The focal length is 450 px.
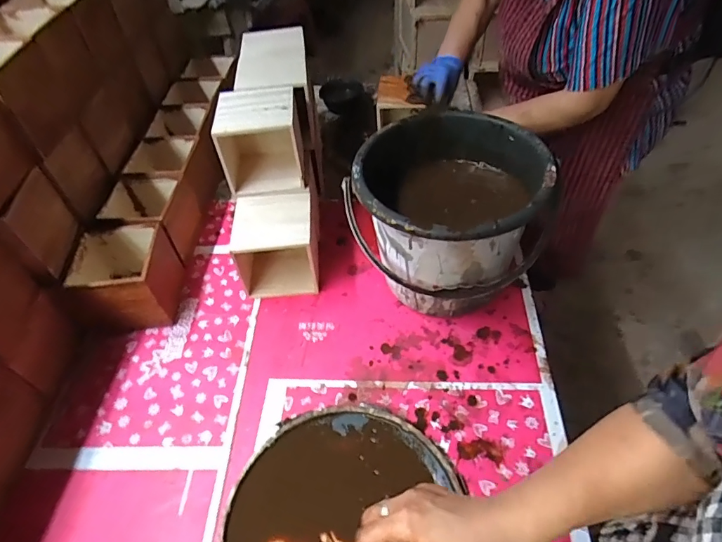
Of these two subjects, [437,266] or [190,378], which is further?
[190,378]

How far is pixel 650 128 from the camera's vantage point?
85.2 cm

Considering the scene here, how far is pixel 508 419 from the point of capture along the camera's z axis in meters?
0.61

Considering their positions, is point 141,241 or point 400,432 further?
point 141,241

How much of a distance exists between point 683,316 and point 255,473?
5.293 ft

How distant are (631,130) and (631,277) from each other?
899 millimetres

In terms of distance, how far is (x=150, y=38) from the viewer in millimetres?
950

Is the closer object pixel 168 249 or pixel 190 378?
pixel 190 378

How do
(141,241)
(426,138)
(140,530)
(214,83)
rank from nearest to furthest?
1. (140,530)
2. (426,138)
3. (141,241)
4. (214,83)

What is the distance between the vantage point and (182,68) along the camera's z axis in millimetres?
1083

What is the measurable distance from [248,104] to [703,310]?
1669 millimetres

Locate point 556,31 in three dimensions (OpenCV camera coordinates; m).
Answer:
(0.314, -0.384, 0.720)

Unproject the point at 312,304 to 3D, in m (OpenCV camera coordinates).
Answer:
(-0.083, 0.057, 0.763)

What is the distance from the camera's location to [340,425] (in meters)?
0.62

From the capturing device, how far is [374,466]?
1.904 feet

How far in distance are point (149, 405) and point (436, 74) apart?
76.0 centimetres

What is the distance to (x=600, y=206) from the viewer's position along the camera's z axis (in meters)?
1.09

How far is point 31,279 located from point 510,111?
0.82 meters

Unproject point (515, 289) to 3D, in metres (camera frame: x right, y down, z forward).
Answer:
(0.259, 0.031, 0.748)

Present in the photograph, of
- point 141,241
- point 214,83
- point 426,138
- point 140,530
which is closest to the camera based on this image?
point 140,530

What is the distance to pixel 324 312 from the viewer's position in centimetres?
74.8

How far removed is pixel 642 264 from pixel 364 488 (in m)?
1.48

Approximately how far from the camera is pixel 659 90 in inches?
31.55
